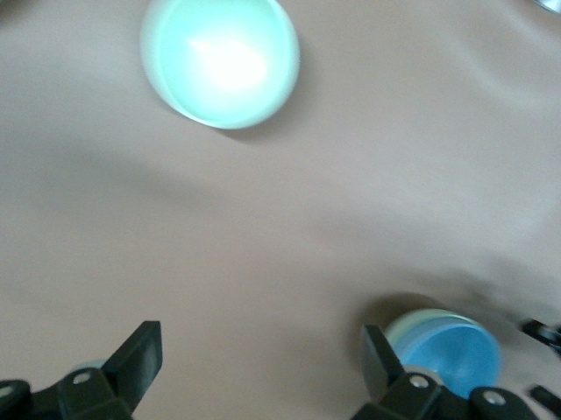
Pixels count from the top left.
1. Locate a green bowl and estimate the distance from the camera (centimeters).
x=219, y=61, 36 centimeters
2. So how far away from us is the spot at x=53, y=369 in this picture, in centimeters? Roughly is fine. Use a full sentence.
As far as I can tell, the spot at x=53, y=369 is 43 centimeters from the camera.
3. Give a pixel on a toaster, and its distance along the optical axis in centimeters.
I can't see the toaster here.
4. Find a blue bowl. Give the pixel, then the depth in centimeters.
x=449, y=353, 41 centimeters
